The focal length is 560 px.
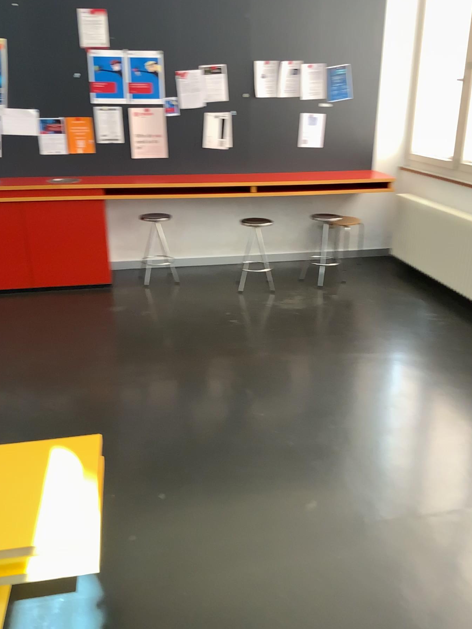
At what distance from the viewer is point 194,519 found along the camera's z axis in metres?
2.22

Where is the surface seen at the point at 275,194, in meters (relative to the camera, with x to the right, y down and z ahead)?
(0.35, -1.06, 4.91)

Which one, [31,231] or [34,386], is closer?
[34,386]

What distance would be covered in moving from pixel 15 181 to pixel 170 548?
3502mm

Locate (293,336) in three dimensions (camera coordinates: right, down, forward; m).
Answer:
(0.40, 0.15, 3.89)

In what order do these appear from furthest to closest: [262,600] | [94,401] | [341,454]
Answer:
[94,401], [341,454], [262,600]

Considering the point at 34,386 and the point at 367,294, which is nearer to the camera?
the point at 34,386

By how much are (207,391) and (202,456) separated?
0.62 m

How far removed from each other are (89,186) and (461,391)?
322 centimetres

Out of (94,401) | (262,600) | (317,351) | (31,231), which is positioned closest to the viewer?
(262,600)

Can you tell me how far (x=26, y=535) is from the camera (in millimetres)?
1573

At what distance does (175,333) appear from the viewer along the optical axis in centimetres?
394

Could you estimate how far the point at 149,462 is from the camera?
2.57 m

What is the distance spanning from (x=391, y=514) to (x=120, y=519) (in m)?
1.07

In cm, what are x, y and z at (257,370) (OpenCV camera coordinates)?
(13, 34, 342)

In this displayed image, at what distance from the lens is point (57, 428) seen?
2.82 m

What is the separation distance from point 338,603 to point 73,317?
2.96m

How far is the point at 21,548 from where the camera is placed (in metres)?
1.55

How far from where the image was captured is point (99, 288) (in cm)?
483

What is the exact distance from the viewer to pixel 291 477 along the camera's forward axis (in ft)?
8.09

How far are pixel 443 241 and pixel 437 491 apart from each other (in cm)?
272

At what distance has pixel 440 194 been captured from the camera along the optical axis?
481 cm

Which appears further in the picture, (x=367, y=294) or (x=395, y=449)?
(x=367, y=294)
